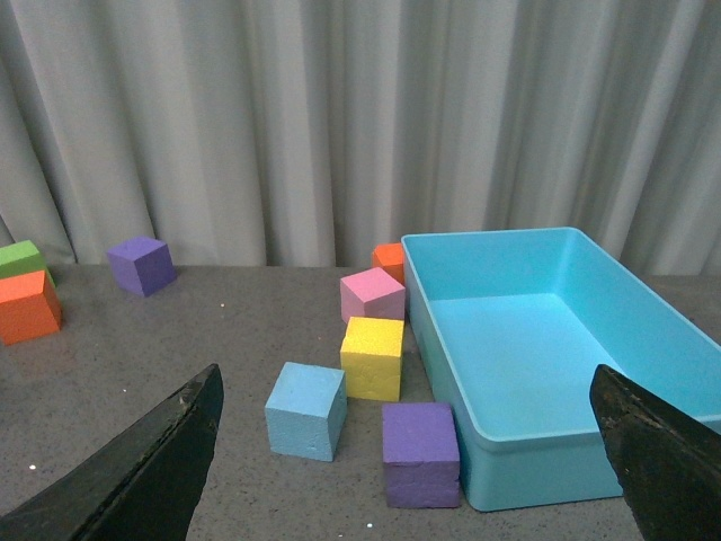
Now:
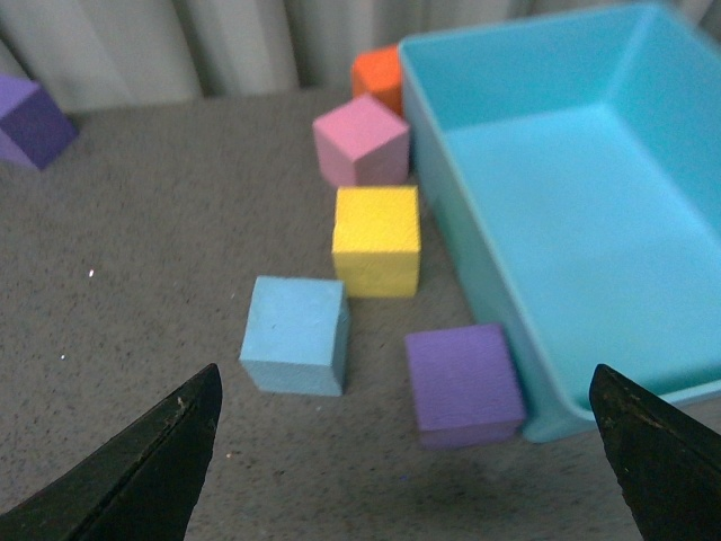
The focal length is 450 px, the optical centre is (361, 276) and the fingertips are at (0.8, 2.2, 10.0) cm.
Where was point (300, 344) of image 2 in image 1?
[308, 403]
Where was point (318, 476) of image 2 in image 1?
[303, 516]
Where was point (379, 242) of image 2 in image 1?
[373, 348]
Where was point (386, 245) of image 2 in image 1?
[378, 350]
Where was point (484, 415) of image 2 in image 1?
[431, 456]
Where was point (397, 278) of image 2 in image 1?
[384, 382]
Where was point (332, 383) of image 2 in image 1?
[326, 443]
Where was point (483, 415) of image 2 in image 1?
[430, 456]
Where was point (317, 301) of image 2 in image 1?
[324, 380]
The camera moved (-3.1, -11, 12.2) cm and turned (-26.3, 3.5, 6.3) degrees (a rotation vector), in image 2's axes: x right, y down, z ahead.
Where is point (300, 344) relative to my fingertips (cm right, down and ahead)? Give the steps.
Match in image 1: (308, 403)
Lens distortion: small
With the camera's turn undone = (308, 403) rotated by (26.3, -3.5, -6.3) degrees = (284, 199)
Shift in y = 199 - 344 = -145 px
Pixels from centre = 199 - 276 = -77 px
Depth = (focal length × move down - pixels from centre × move ahead) / shift = (450 × (-11) - (-77) × 12.2) / (-145) = (-4950 - (-939.4)) / (-145) = -4010.6 / (-145) = 27.7 cm
Right of the camera = (x - centre x) × depth / focal length = (300 - 361) × 27.7 / 450 = -3.8 cm
Down from the camera = (y - centre y) × depth / focal length = (344 - 276) × 27.7 / 450 = 4.2 cm
From the fingertips = (right, down, depth) - fingertips = (-3.8, 4.2, 27.7) - (0.8, 2.2, 10.0) = (-4.6, 2.0, 17.7) cm
If I closed now, would that point be between the fingertips? no
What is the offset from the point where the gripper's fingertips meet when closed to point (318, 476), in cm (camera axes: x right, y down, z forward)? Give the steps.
Match in image 1: (303, 516)
Lens distortion: small
With the camera's turn undone = (303, 516) rotated by (26.3, -3.5, -6.3) degrees = (296, 297)
Shift in y = 297 - 476 = -179 px
Pixels from centre = 297 - 276 = 21 px
Depth = (focal length × move down - pixels from centre × move ahead) / shift = (450 × (-11) - 21 × 12.2) / (-179) = (-4950 - 256.2) / (-179) = -5206.2 / (-179) = 29.1 cm
Right of the camera = (x - centre x) × depth / focal length = (318 - 361) × 29.1 / 450 = -2.8 cm
Down from the camera = (y - centre y) × depth / focal length = (476 - 276) × 29.1 / 450 = 12.9 cm
From the fingertips = (right, down, depth) - fingertips = (-2.8, 12.9, 29.1) - (0.8, 2.2, 10.0) = (-3.6, 10.7, 19.1) cm
If I closed now, would that point be between the fingertips? no
